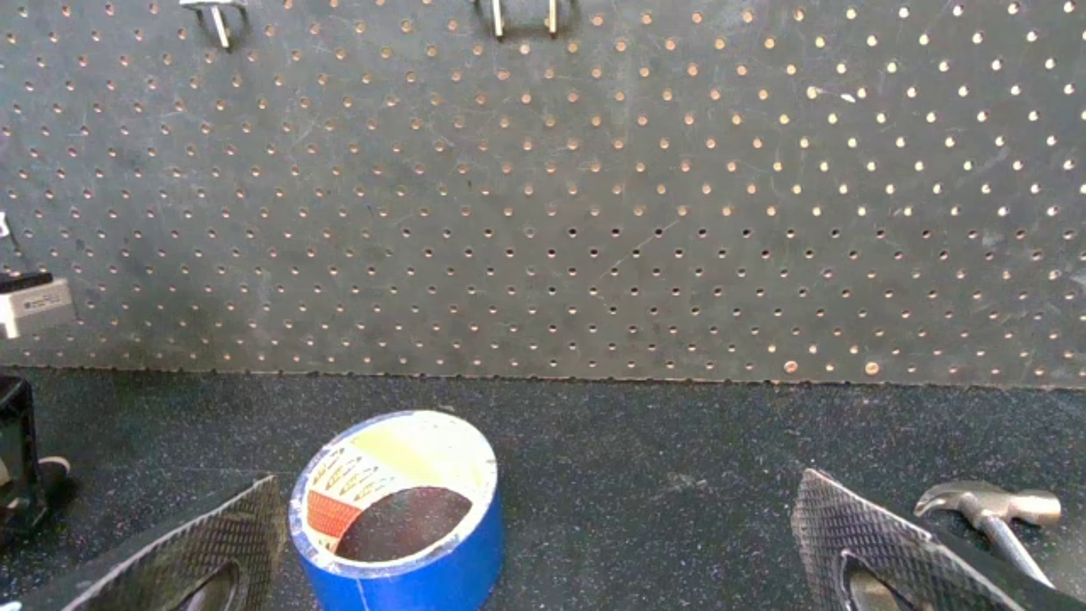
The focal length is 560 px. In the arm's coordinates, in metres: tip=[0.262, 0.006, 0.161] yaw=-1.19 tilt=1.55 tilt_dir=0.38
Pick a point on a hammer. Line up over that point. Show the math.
Hammer: at (990, 506)
Where the gripper would land: below the picture
Error right in the picture ≈ 0.207 m
Error up in the picture ≈ 0.112 m
Picture right, in the arm's axes = (cos(yaw), sin(yaw)) = (cos(-1.19), sin(-1.19)) = (0.372, -0.928)
Picture up, in the arm's axes = (-sin(yaw), cos(yaw)) = (0.928, 0.372)
Move = error right × picture right + error up × picture up = 0.207 × (0.372, -0.928) + 0.112 × (0.928, 0.372) = (0.181, -0.150) m
New position = tip + move = (0.262, 0.006) + (0.181, -0.150) = (0.443, -0.144) m
Length of the move = √(0.181² + (-0.150)²) = 0.235 m
Already lined up (within 0.02 m)? 0.235 ≥ 0.02, so no
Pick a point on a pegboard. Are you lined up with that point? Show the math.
Pegboard: at (730, 189)
Where the gripper would land: below the picture
Error right in the picture ≈ 0.103 m
Error up in the picture ≈ 0.237 m
Picture right, in the arm's axes = (cos(yaw), sin(yaw)) = (cos(-1.19), sin(-1.19)) = (0.372, -0.928)
Picture up, in the arm's axes = (-sin(yaw), cos(yaw)) = (0.928, 0.372)
Move = error right × picture right + error up × picture up = 0.103 × (0.372, -0.928) + 0.237 × (0.928, 0.372) = (0.258, -0.007) m
New position = tip + move = (0.262, 0.006) + (0.258, -0.007) = (0.520, -0.001) m
Length of the move = √(0.258² + (-0.007)²) = 0.258 m
Lined up (within 0.02 m)? 0.258 ≥ 0.02, so no
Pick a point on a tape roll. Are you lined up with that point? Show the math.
Tape roll: at (394, 499)
Where the gripper would land: below the picture
Error right in the picture ≈ -0.084 m
Error up in the picture ≈ 0.135 m
Picture right, in the arm's axes = (cos(yaw), sin(yaw)) = (cos(-1.19), sin(-1.19)) = (0.372, -0.928)
Picture up, in the arm's axes = (-sin(yaw), cos(yaw)) = (0.928, 0.372)
Move = error right × picture right + error up × picture up = -0.084 × (0.372, -0.928) + 0.135 × (0.928, 0.372) = (0.094, 0.128) m
New position = tip + move = (0.262, 0.006) + (0.094, 0.128) = (0.356, 0.134) m
Length of the move = √(0.094² + 0.128²) = 0.159 m
Lined up (within 0.02 m)? 0.159 ≥ 0.02, so no
